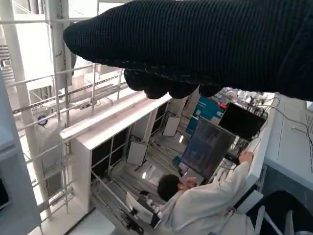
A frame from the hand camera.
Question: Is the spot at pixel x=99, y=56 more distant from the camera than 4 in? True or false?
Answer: false

